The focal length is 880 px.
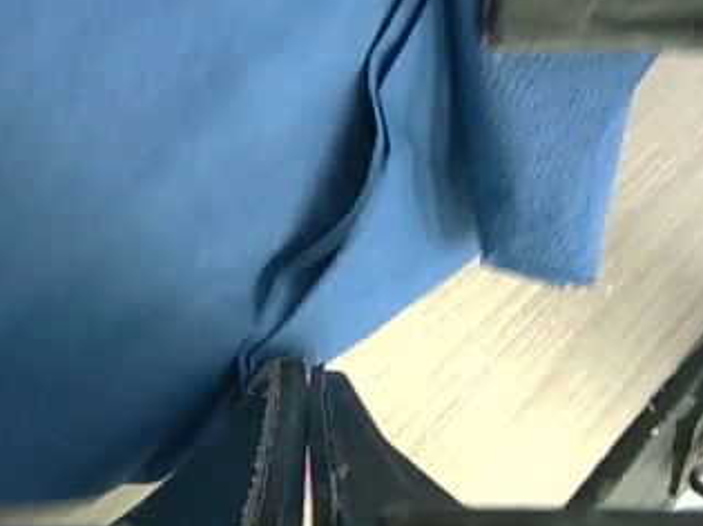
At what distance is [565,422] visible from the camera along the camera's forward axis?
29.7 cm

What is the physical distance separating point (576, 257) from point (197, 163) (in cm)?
7.3

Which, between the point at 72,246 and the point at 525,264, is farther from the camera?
the point at 525,264

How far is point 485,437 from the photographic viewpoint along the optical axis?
0.801ft

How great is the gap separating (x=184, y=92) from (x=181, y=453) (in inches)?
2.33

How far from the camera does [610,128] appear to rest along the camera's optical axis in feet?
0.483

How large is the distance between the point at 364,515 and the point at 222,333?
5.8cm

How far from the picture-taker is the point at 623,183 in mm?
248

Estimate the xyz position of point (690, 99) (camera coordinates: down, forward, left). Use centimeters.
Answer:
(-4.9, 26.3, -10.0)

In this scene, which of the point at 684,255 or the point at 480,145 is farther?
the point at 684,255

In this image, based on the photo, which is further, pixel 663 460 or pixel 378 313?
pixel 663 460

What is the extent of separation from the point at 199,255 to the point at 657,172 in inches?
7.25

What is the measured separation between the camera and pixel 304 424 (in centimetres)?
11.5

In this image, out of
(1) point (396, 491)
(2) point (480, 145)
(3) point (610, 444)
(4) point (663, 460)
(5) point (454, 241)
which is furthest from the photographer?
(4) point (663, 460)

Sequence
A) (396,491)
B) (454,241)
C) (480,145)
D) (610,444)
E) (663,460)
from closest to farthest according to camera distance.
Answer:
1. (396,491)
2. (480,145)
3. (454,241)
4. (610,444)
5. (663,460)

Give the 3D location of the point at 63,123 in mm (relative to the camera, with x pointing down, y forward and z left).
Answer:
(-16, 99, 33)

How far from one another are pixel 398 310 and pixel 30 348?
0.261 ft

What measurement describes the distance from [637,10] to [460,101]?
1.25 inches

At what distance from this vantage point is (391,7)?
134 mm

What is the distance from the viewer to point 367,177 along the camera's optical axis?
144 millimetres

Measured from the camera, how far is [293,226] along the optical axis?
13.7 centimetres

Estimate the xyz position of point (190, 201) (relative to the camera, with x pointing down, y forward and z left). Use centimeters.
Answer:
(-0.8, 11.8, 2.2)

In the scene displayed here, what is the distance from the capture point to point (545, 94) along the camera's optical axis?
0.143m
